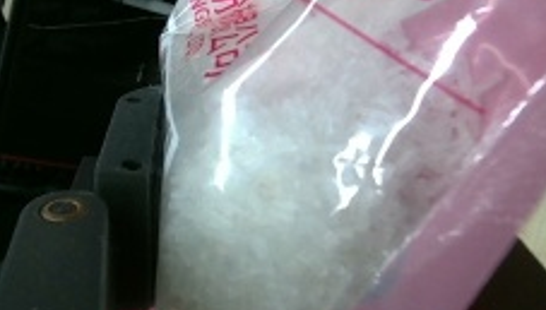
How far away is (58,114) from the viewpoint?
1.650 m

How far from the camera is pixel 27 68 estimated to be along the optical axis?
153.8 cm

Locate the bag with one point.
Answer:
[316, 181]

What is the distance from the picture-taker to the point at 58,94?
5.317 feet

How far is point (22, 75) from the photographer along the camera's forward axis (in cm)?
154.2

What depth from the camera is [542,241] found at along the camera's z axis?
0.683 feet

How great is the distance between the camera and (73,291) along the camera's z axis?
5.7 cm

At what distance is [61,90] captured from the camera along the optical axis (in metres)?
1.615
